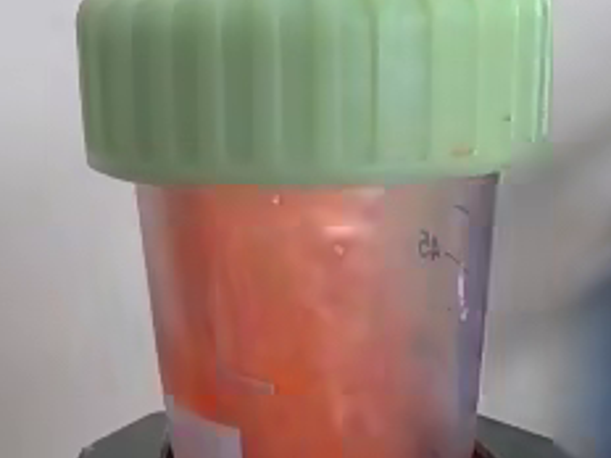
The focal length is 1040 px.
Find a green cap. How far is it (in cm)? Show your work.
Pixel: (288, 77)
Edge pixels: (82, 78), (549, 78)
Size in pixels = 549 − 82 = 467 px
Real size ≈ 3.2 cm
Distance = focal length × real size / size in pixels = 1040 × 3.2 / 467 = 7.1 cm
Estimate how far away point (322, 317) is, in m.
0.072
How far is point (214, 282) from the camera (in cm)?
7.4
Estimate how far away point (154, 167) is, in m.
0.072
